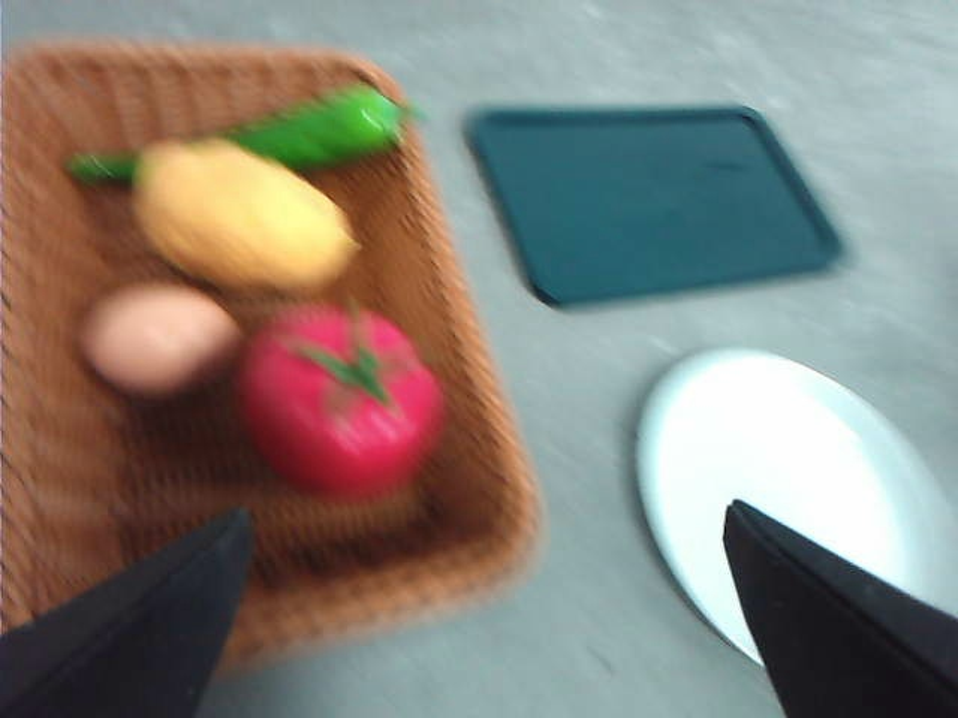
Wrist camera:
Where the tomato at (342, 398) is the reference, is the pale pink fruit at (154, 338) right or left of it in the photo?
left
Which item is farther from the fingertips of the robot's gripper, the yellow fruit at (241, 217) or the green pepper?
green pepper
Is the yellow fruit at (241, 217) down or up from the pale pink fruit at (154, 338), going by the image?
up
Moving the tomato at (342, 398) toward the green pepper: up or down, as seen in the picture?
up
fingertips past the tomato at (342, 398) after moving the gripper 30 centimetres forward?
yes
